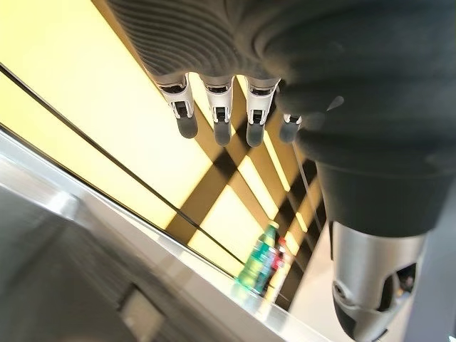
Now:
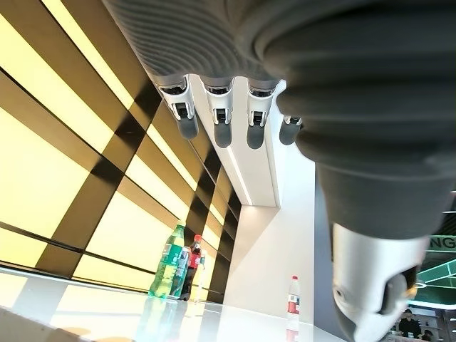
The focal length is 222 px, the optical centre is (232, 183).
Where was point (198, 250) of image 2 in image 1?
[281, 253]
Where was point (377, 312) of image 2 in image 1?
on the gripper
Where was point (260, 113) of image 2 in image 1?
on the gripper
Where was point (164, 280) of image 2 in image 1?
[251, 272]
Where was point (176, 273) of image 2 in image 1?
[261, 269]
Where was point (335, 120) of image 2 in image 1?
on the gripper
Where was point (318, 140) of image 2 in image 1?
on the gripper
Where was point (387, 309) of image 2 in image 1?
on the gripper
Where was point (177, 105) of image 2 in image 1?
on the gripper
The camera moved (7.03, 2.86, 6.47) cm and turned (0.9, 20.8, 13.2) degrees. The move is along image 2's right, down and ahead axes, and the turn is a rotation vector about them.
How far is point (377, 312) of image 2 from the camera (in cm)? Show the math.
Match in image 1: it moves with the camera, so can't triangulate
Estimated depth: about 8.7 cm
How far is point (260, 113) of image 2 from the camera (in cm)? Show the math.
Match in image 1: it moves with the camera, so can't triangulate
Estimated depth: about 17.2 cm
